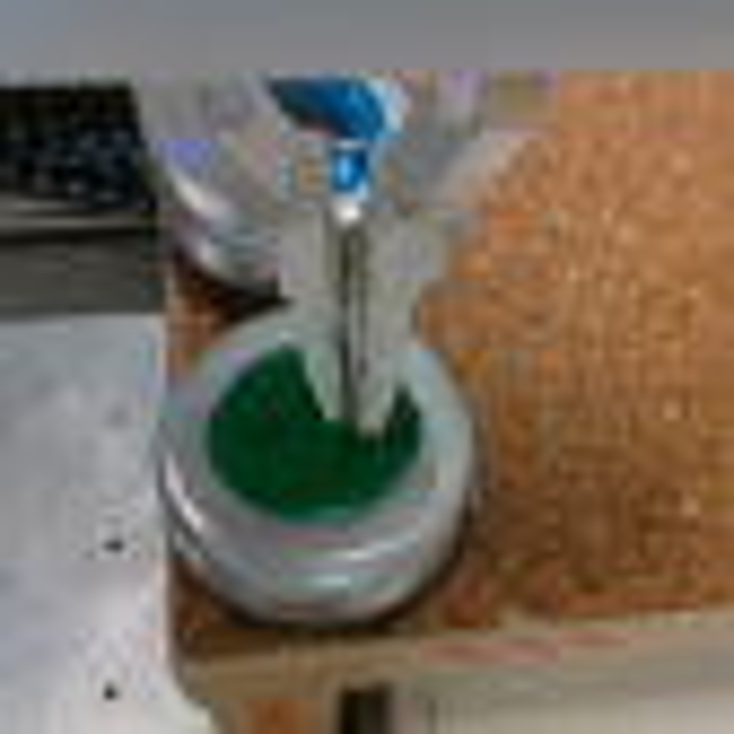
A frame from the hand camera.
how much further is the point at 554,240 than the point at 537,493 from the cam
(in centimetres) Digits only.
3.9
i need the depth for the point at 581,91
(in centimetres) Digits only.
29.2
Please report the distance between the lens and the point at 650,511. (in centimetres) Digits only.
22.3
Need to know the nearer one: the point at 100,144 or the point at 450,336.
point at 450,336
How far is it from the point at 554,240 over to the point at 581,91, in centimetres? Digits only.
6.0
